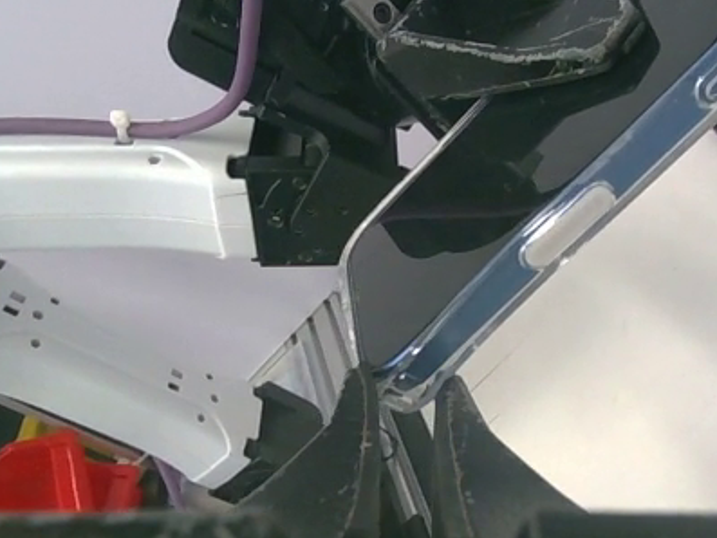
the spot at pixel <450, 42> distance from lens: 7.1 inches
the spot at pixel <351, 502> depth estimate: 3.2 inches
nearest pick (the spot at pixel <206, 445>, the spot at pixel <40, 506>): the spot at pixel <206, 445>
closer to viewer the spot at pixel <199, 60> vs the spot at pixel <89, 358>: the spot at pixel <199, 60>
